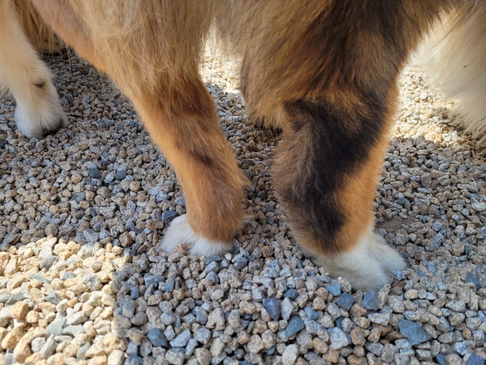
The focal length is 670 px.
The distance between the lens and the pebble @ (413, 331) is 48.0 centimetres.
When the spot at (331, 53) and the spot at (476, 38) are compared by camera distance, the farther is the spot at (476, 38).
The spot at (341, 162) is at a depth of 45.1 centimetres.
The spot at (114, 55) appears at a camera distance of 44.1 centimetres.
